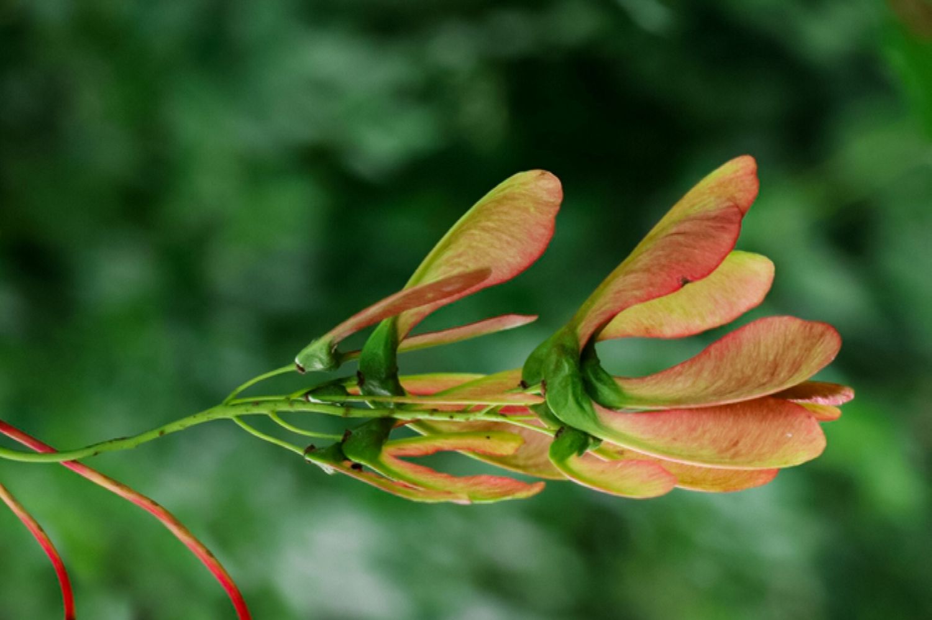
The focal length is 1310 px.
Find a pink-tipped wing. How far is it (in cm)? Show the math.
Location: (719, 433)
Opposite edges: (602, 430), (824, 437)
Size in the image = √((824 - 602)² + (437 - 430)²) = 222 px
Actual size ≈ 2.2 cm
Distance = focal length × actual size / size in the image = 1310 × 2.2 / 222 = 13.0 cm
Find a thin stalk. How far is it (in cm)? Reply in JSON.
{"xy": [303, 431], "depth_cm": 13.3}
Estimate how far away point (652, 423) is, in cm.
13.4
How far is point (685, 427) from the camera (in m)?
0.133
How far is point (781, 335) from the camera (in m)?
0.131
